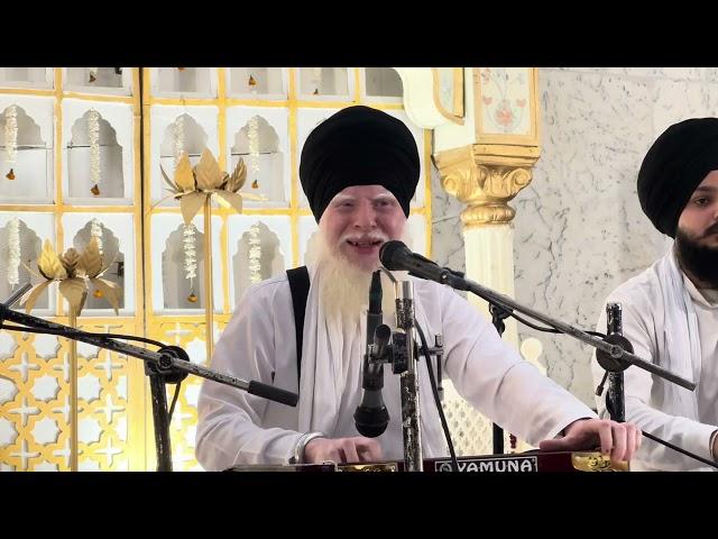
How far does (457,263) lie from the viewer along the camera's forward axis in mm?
4969

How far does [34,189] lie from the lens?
4.57 m

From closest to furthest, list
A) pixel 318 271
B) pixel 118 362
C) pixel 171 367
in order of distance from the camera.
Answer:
pixel 171 367 < pixel 318 271 < pixel 118 362

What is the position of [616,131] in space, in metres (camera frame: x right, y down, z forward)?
(1.22, -0.65, 5.17)

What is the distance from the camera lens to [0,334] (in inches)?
173

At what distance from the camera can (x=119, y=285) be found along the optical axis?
4.55 metres

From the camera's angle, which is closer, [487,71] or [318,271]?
[318,271]

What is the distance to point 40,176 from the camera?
4.58 meters

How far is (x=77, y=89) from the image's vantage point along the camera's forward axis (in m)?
4.63

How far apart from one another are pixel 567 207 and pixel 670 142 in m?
1.63

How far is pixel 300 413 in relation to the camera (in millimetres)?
2828

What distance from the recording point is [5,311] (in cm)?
208

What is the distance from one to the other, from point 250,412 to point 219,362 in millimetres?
162

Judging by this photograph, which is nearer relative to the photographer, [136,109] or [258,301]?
[258,301]

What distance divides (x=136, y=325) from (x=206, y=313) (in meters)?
0.59

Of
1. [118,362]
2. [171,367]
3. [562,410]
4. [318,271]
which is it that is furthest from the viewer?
[118,362]

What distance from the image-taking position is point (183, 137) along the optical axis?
186 inches

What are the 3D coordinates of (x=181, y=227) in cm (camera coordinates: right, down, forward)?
(-76, -18, 462)

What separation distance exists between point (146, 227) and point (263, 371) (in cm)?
195

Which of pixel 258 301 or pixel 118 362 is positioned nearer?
pixel 258 301

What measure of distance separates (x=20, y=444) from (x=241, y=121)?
1.64m

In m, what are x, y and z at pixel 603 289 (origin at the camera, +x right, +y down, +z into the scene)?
(1.15, 0.09, 5.11)

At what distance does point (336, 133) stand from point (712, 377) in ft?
4.61
